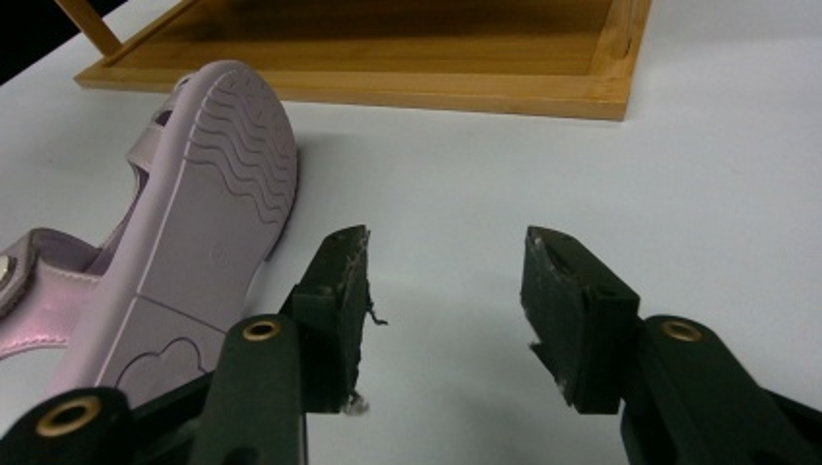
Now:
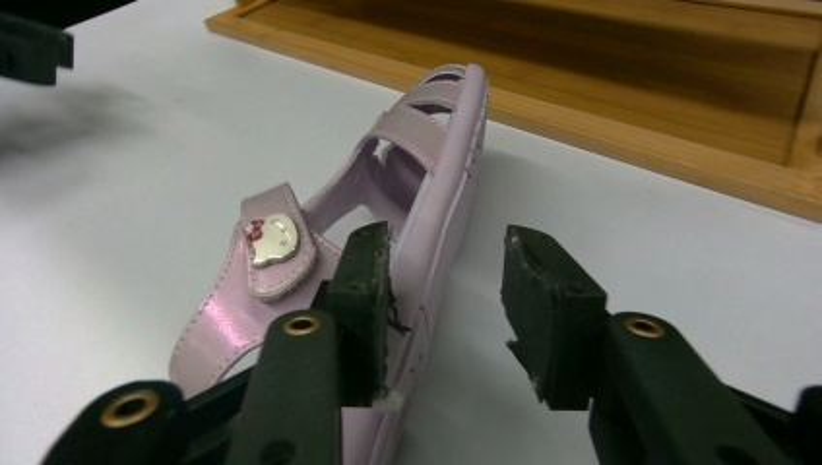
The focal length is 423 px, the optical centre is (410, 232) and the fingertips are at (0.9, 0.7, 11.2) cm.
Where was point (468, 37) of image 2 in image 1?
[313, 31]
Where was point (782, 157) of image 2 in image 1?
[585, 67]
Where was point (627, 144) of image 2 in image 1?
[443, 92]
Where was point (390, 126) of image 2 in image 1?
[137, 148]
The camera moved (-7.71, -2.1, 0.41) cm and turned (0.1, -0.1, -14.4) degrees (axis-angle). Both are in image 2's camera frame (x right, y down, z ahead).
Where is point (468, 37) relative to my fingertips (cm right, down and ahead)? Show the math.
In image 1: (313, 31)
Lens distortion: small
Without the rotation = (313, 31) rotated by (-0.1, 0.1, 14.4) degrees = (367, 14)
Disparity in x = 367 - 468 = -101 px
Pixels from centre = 367 - 410 = -43 px
Depth = (focal length * move right - pixels from centre * move ahead) / disparity = (423 * (-7.71) - (-43) * 0.41) / (-101) = (-3261.33 - (-17.63)) / (-101) = -3243.7 / (-101) = 32.1 cm
Right of the camera = (x - centre x) * depth / focal length = (468 - 410) * 32.1 / 423 = 4.4 cm
Down from the camera = (y - centre y) * depth / focal length = (37 - 232) * 32.1 / 423 = -14.8 cm
From the fingertips = (right, down, depth) - fingertips = (4.4, -14.8, 32.1) - (0.9, 0.7, 11.2) = (3.5, -15.5, 20.9) cm
Between the fingers? no
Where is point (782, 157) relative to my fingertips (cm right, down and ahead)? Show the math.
In image 1: (585, 67)
Lens distortion: small
Without the rotation = (585, 67) rotated by (-0.1, 0.1, 14.4) degrees = (621, 117)
Disparity in x = 621 - 782 = -161 px
Pixels from centre = 621 - 410 = 211 px
Depth = (focal length * move right - pixels from centre * move ahead) / disparity = (423 * (-7.71) - 211 * 0.41) / (-161) = (-3261.33 - 86.51) / (-161) = -3347.84 / (-161) = 20.8 cm
Right of the camera: about 18.5 cm
Down from the camera: about -3.7 cm
From the fingertips = (right, down, depth) - fingertips = (18.5, -3.7, 20.8) - (0.9, 0.7, 11.2) = (17.6, -4.4, 9.6) cm
Between the fingers? no
